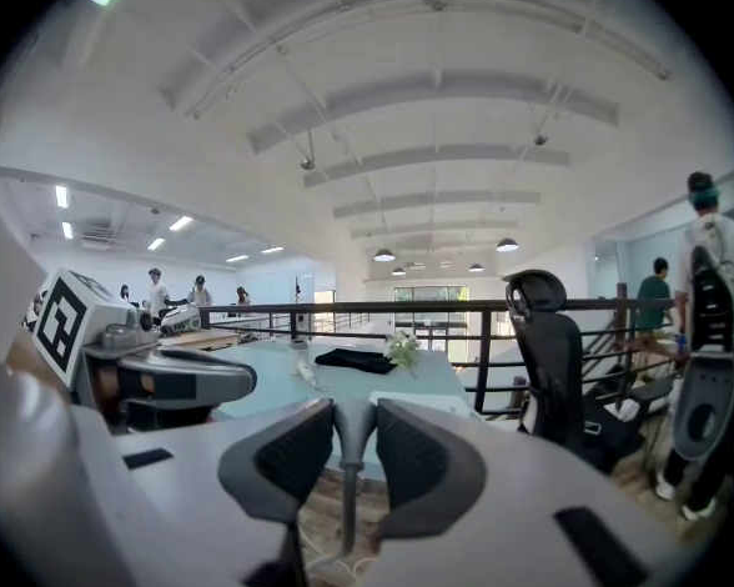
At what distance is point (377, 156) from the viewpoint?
324.8cm

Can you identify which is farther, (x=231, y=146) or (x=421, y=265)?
(x=421, y=265)

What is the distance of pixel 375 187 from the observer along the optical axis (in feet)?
13.807

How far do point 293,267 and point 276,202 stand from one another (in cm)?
263.2

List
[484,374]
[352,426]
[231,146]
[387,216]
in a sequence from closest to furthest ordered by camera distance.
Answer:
[352,426], [484,374], [231,146], [387,216]

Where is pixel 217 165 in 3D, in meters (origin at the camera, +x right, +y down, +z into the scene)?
(-2.105, -1.877, 1.981)

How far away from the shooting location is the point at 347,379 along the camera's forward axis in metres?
0.603

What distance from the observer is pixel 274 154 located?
267.0cm

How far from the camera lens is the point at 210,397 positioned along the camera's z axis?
0.102m

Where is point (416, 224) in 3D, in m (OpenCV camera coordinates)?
(1.517, -2.131, 5.575)

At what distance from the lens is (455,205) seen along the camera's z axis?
4.467m

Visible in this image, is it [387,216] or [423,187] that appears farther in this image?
[387,216]

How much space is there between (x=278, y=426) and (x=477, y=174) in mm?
4922

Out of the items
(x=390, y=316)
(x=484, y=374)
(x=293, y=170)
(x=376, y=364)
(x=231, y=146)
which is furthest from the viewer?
(x=390, y=316)

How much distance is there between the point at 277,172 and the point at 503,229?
623.3 cm

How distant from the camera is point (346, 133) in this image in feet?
8.353

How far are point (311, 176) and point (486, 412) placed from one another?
4693 millimetres

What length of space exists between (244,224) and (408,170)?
3333 mm

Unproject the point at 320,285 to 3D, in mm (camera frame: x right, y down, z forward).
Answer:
(-1404, -249, 5563)

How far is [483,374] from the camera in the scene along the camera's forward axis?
1.051 m

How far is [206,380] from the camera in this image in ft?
0.334

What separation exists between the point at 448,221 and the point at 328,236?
139.99 inches

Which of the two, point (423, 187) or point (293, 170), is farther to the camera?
point (423, 187)
